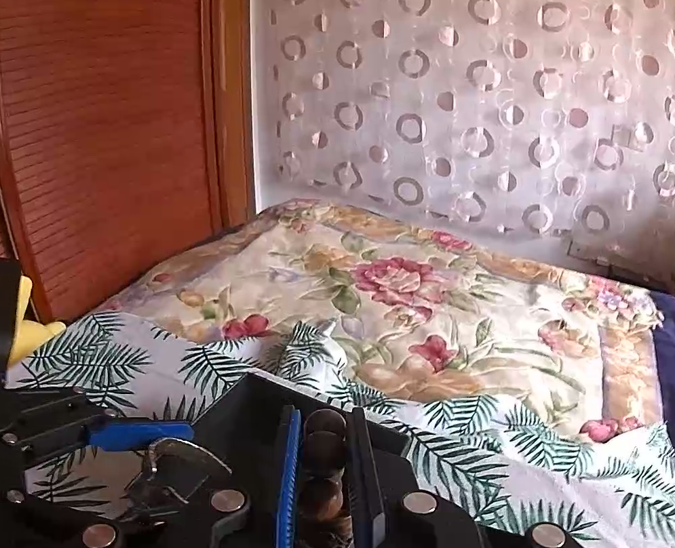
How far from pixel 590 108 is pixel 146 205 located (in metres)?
1.785

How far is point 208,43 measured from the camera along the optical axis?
111.8 centimetres

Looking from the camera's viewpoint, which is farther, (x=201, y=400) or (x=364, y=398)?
(x=364, y=398)

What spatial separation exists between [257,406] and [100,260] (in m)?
0.903

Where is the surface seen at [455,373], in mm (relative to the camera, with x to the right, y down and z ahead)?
(233, 191, 783)

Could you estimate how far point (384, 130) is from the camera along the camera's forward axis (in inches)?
77.83

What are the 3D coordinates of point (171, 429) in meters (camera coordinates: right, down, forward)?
(-0.092, 0.084, 0.205)

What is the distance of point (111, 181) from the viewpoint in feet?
3.153

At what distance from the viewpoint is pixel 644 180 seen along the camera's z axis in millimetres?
1483

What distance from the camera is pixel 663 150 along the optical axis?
1.383 meters

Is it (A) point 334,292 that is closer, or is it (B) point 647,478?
(B) point 647,478

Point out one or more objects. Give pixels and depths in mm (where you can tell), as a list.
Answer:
- bangle [173, 471]
- box [258, 403]: 286 mm
- dark wooden bead bracelet [322, 471]

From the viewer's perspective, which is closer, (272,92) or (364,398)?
(364,398)

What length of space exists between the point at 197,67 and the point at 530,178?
1470 mm

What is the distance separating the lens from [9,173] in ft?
2.210

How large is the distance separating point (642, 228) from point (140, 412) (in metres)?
2.050

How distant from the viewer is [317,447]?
108 millimetres

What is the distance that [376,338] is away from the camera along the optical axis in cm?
87.2
